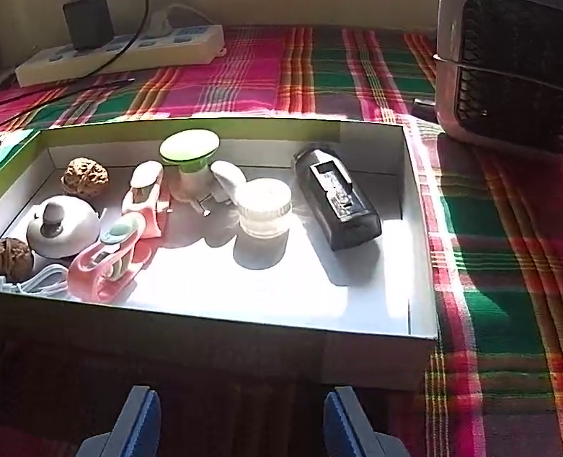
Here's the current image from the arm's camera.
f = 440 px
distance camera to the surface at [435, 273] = 20.8 centimeters
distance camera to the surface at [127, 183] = 27.2 centimeters
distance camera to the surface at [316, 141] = 25.9 centimeters
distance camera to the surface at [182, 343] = 15.7 centimeters
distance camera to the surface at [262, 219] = 21.9 centimeters
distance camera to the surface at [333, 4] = 52.4 centimeters
